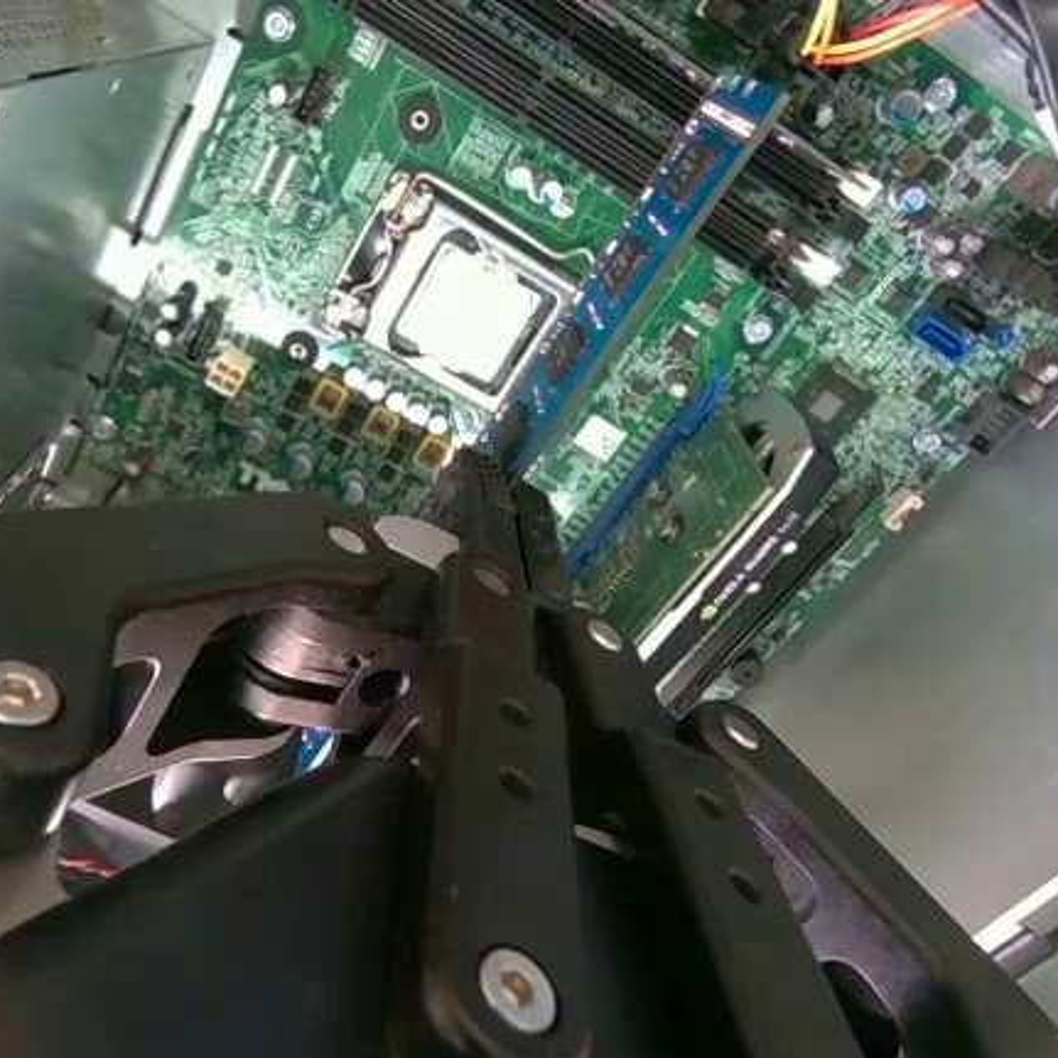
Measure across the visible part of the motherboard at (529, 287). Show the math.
True size ≈ 25.2 cm
Opposite edges: (187, 176), (1002, 441)
Size in pixels = √((1002 - 187)² + (441 - 176)²) = 857 px
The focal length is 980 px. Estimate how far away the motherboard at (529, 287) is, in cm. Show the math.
Distance = focal length × true size / size in pixels = 980 × 25.2 / 857 = 28.8 cm
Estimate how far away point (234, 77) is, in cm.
26.1
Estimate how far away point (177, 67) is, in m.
0.243
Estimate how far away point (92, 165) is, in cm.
21.7
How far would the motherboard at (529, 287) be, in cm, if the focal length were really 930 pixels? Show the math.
Distance = focal length × true size / size in pixels = 930 × 25.2 / 857 = 27.3 cm
